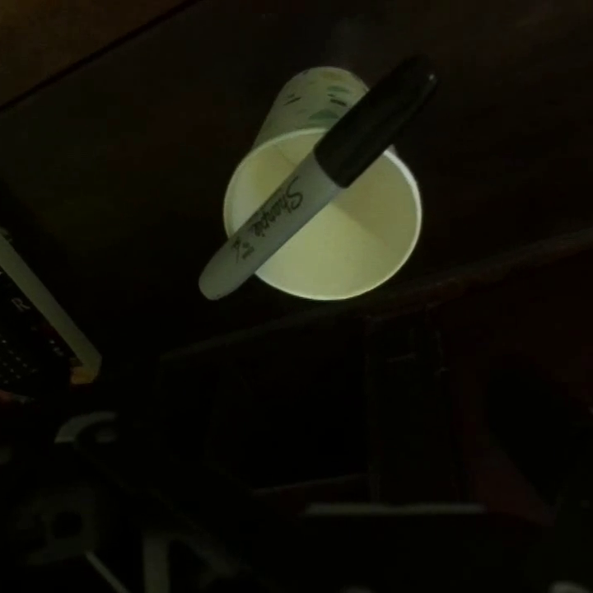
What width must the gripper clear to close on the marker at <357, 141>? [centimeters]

Approximately 1.9 centimeters.

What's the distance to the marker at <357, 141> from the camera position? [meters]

It's roughly 0.222 meters from the lens.

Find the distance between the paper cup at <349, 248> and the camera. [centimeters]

The paper cup at <349, 248> sits about 28.9 centimeters away.

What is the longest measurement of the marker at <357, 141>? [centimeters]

My estimate is 13.3 centimeters.

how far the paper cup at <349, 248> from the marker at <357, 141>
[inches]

It comes to 3.0 inches.

